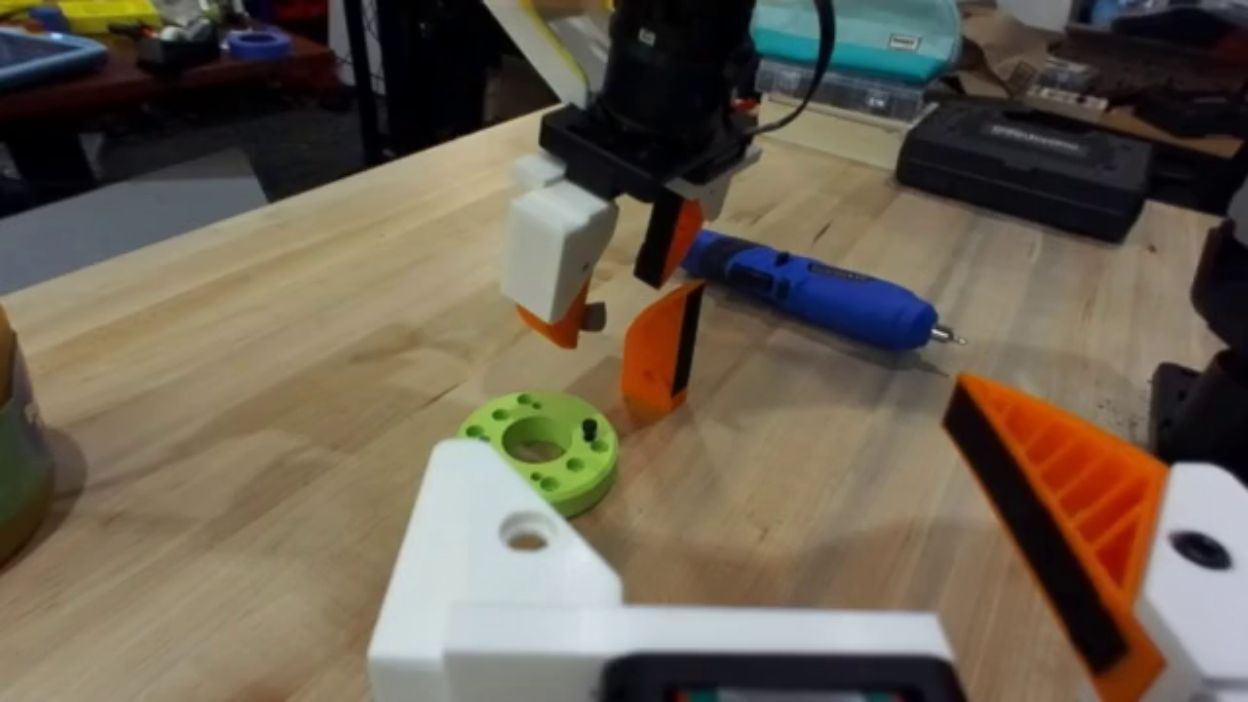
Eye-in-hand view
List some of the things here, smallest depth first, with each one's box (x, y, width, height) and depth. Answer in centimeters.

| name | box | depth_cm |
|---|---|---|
| green plastic ring | [458, 392, 160, 125] | 40.2 |
| orange plastic wedge | [620, 281, 84, 134] | 43.5 |
| blue electric screwdriver | [682, 230, 285, 121] | 50.6 |
| black tool case | [897, 103, 255, 139] | 72.5 |
| blue tape roll | [226, 31, 66, 29] | 119.4 |

